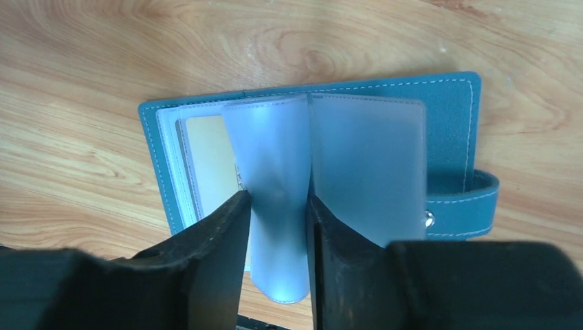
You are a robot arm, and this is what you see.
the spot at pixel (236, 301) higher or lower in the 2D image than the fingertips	Lower
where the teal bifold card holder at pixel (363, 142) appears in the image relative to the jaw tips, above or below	Above
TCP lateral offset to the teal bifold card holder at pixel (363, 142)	Right 3.7 centimeters
